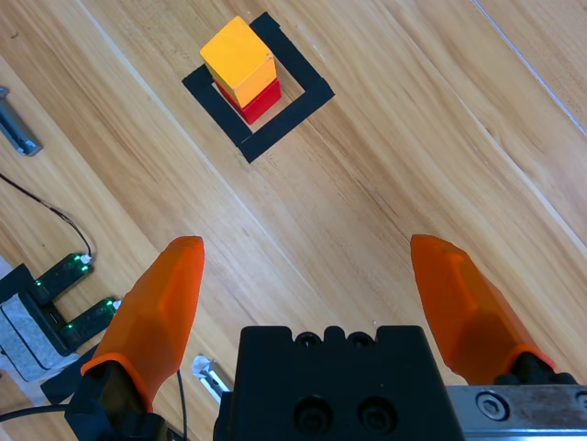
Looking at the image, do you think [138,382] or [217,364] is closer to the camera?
[138,382]

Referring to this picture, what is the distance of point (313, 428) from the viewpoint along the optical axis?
0.219 ft

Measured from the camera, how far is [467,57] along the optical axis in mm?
330

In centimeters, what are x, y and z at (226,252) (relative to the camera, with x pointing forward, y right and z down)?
(33.7, -6.3, 2.2)

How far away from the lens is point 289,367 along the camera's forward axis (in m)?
0.07

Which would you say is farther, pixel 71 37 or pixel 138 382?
pixel 71 37

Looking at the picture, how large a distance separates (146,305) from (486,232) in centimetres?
31.9

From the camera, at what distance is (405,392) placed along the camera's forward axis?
6.9cm

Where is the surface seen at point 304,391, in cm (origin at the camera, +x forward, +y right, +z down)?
(6.9, 0.2, 3.2)

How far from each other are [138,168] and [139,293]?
0.872 feet

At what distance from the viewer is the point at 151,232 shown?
33.8 cm

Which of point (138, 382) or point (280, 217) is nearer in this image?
point (138, 382)

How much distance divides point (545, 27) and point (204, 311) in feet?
1.35

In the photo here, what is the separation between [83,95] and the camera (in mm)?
339

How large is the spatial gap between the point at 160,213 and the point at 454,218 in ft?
0.90

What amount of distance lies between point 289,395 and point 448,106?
332mm

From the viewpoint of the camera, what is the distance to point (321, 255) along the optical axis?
33.4 cm

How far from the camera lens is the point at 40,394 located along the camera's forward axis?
1.115 ft

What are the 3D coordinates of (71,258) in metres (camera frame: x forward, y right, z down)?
(0.326, -0.204, 0.028)

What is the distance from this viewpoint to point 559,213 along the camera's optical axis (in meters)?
0.33

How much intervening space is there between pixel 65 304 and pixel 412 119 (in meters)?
0.37
